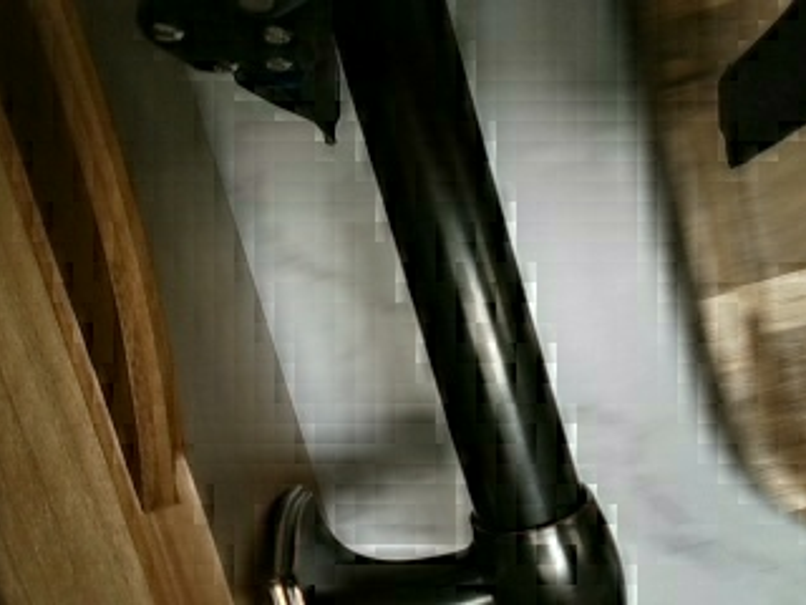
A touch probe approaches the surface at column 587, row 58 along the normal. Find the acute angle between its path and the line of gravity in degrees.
0

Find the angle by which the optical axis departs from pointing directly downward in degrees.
7

